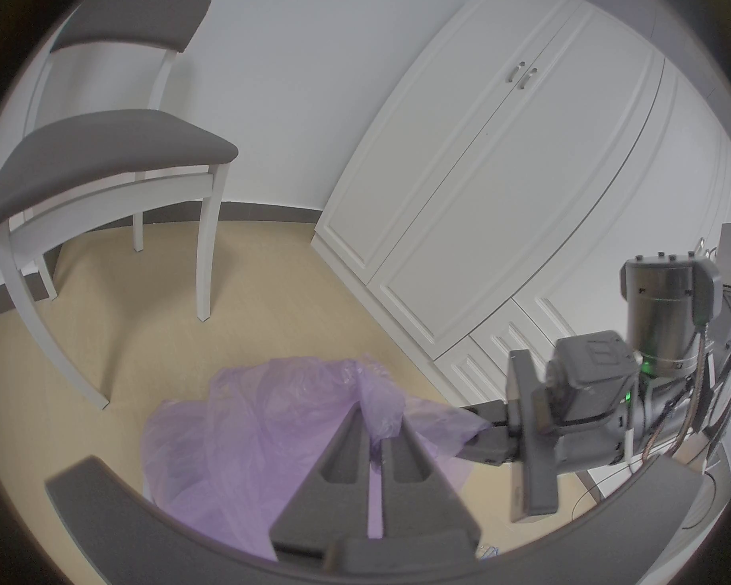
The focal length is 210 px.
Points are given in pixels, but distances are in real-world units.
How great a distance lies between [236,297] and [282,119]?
698 millimetres

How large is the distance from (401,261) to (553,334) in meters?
0.560

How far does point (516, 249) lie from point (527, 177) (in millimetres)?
213

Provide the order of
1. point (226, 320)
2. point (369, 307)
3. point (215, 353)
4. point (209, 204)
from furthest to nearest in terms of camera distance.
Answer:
point (369, 307) → point (226, 320) → point (215, 353) → point (209, 204)

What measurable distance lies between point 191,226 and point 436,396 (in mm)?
1186

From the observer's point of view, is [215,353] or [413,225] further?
[413,225]

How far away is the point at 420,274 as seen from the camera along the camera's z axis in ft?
2.288

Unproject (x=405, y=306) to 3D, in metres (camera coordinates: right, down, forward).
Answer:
(0.148, 0.051, 0.761)

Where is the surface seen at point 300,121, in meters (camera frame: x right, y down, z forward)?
(-0.271, -0.710, 0.683)

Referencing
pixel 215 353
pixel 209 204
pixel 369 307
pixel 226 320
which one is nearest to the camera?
pixel 209 204

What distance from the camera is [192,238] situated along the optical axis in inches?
24.46

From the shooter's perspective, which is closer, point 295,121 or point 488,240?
point 488,240

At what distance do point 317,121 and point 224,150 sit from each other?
0.723 m

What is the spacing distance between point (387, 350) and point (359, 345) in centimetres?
13.0

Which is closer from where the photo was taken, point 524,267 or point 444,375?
point 524,267

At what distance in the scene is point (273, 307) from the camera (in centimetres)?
63.7

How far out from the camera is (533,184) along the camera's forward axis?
432 millimetres

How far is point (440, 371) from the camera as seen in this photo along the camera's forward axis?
73.1 centimetres

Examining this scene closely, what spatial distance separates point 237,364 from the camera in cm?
44.6

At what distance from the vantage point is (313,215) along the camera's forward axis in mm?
1165

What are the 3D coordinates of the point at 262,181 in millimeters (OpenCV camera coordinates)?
(-459, -491, 792)

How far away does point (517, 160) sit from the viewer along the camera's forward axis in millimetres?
442

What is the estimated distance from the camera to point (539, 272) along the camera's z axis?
0.475 m
